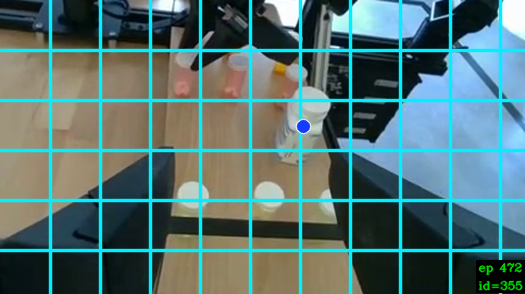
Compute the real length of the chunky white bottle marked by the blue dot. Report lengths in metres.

0.091m

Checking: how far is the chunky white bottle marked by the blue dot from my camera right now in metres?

0.415m

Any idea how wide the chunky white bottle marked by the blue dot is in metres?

0.044m

